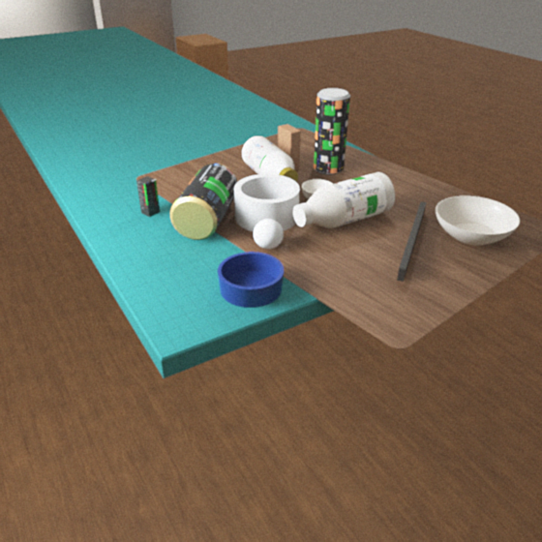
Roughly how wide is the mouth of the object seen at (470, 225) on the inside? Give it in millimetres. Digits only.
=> 107
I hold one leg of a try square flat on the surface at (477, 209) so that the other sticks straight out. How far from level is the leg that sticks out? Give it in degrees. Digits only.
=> 39
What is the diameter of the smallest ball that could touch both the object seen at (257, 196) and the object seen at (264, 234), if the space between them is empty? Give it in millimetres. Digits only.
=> 17
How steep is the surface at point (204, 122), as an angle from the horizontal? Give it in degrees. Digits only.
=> 0
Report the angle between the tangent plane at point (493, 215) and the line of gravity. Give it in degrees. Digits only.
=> 41
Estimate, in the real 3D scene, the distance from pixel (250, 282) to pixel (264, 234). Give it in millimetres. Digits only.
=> 77
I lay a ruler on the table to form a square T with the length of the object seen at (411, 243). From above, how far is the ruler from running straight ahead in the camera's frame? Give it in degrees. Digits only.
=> 69
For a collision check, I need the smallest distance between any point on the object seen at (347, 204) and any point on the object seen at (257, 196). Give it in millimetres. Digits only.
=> 6
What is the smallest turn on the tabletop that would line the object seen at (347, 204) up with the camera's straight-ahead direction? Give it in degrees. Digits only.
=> 59
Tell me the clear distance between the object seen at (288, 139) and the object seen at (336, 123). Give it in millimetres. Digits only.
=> 25
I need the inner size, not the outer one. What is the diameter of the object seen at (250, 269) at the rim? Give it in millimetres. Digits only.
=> 71
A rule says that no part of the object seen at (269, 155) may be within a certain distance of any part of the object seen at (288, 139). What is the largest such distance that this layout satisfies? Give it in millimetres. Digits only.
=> 9
